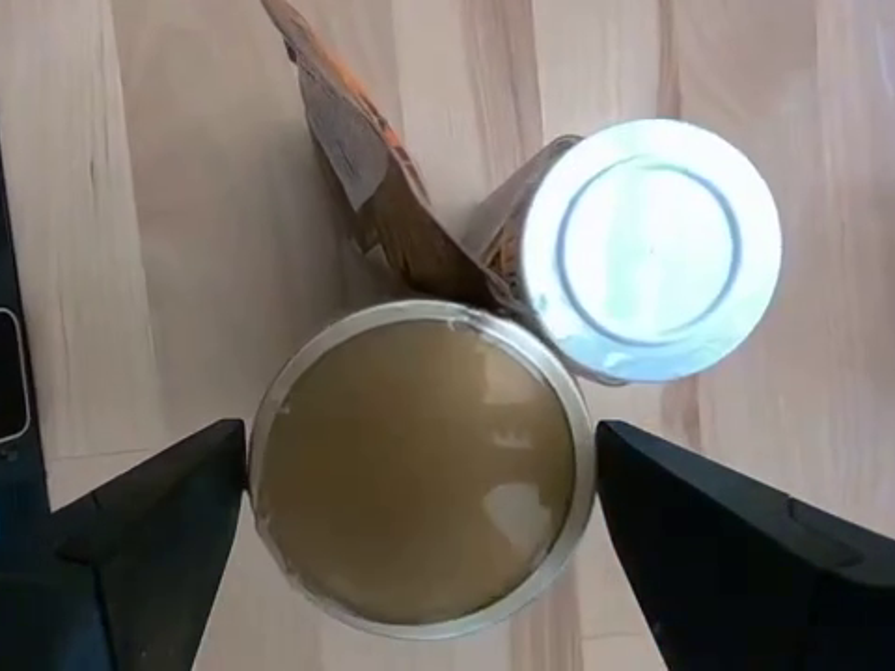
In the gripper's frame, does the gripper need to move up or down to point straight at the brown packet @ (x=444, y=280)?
Up.

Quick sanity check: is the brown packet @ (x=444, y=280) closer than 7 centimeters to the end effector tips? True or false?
True.

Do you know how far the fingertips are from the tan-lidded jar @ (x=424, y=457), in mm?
~11 millimeters.

